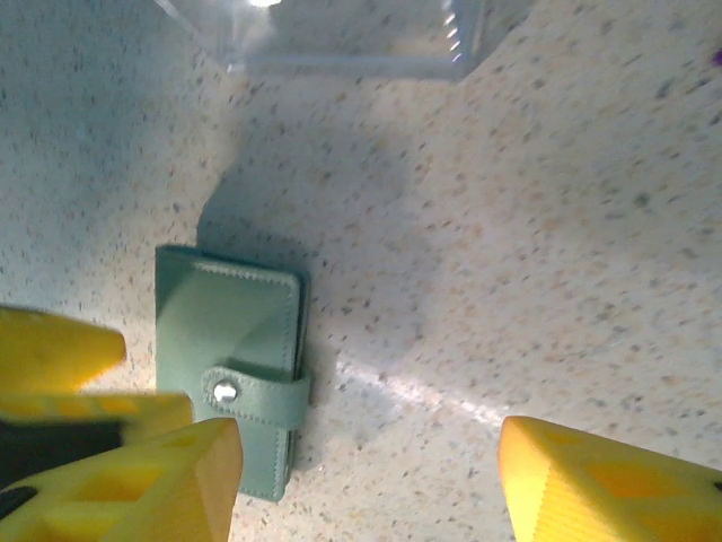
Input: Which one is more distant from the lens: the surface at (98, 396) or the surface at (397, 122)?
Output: the surface at (397, 122)
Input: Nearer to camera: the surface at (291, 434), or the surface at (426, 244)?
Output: the surface at (426, 244)
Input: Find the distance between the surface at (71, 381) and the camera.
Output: around 19.2 cm
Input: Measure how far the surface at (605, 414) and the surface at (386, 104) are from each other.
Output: around 13.3 cm
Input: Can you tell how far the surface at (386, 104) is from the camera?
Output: around 16.1 cm
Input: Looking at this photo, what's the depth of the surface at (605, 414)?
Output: around 14.9 cm
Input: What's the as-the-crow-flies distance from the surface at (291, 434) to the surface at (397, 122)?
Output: around 13.7 cm
